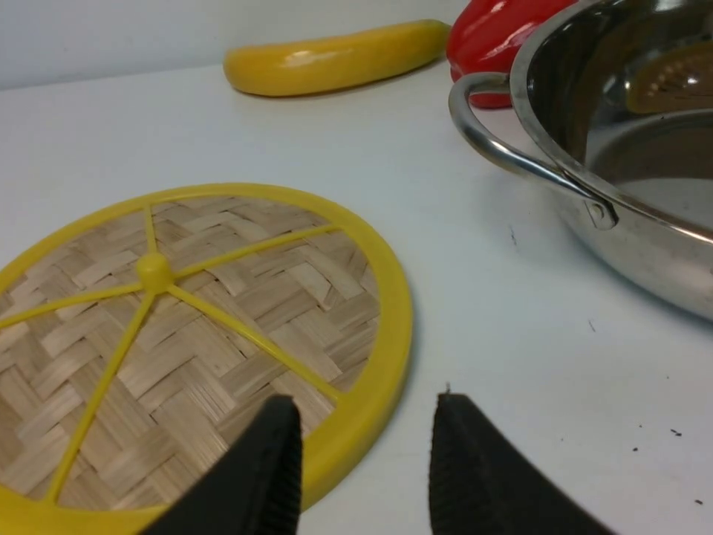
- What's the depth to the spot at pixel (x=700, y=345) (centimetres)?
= 28.8
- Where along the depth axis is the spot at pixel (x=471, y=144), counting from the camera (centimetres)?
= 28.1
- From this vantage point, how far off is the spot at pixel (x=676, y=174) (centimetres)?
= 37.3
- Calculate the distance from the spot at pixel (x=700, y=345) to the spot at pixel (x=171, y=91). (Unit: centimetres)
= 39.5
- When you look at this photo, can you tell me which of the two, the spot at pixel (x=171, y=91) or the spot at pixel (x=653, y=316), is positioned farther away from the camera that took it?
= spot at pixel (x=171, y=91)
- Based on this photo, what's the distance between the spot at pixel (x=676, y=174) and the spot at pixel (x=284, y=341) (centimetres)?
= 24.2
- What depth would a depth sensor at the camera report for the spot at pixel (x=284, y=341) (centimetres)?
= 27.5
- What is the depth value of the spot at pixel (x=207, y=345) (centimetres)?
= 27.1
